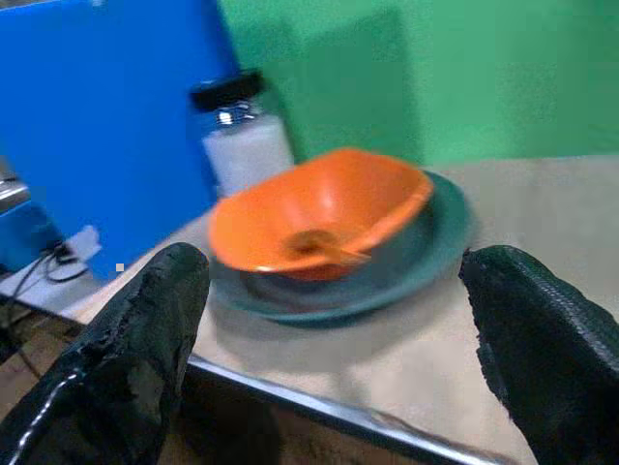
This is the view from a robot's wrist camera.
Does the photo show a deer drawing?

No

